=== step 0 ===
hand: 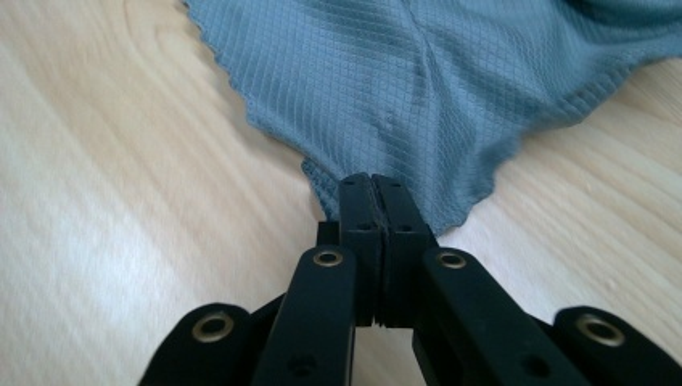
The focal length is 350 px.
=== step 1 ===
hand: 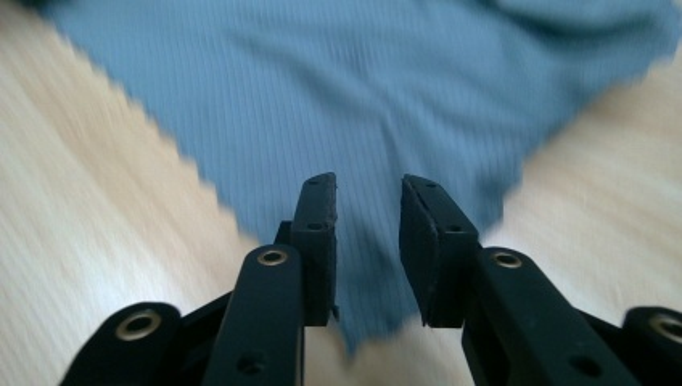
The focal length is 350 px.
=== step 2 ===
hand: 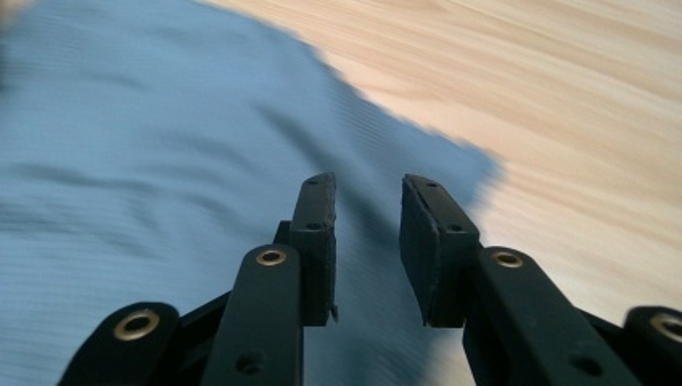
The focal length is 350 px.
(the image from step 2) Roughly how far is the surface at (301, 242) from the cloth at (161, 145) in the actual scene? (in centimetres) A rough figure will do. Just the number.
10
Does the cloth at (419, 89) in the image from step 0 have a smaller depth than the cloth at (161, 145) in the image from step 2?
Yes.
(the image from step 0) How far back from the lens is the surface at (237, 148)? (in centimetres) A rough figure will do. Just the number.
12
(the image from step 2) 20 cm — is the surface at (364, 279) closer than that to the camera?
Yes.
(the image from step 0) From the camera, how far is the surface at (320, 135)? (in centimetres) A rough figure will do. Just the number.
11
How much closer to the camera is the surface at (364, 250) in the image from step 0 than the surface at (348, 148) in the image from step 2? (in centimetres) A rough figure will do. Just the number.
7
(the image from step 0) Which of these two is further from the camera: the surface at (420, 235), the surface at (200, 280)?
surface at (200, 280)
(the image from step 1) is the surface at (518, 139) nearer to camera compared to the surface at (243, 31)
Yes.
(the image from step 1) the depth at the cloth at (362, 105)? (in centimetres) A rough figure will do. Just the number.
14
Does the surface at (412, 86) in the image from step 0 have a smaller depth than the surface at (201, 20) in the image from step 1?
Yes.
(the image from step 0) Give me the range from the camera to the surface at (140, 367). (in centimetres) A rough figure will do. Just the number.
10
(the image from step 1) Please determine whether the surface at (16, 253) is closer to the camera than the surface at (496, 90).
Yes.
